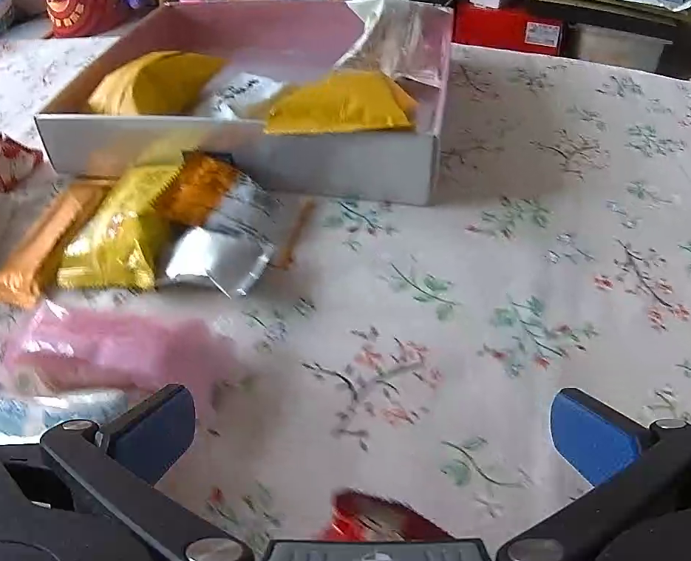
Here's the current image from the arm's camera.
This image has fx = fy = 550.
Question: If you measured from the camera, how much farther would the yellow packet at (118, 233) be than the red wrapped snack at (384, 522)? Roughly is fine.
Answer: Roughly 10 cm.

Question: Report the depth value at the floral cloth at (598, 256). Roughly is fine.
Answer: Roughly 27 cm.

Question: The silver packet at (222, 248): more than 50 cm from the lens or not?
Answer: No.

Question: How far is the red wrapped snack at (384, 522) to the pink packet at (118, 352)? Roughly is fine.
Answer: Roughly 12 cm.

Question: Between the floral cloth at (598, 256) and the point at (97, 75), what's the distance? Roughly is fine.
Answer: Roughly 35 cm.

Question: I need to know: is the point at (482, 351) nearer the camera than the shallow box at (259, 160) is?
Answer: Yes.

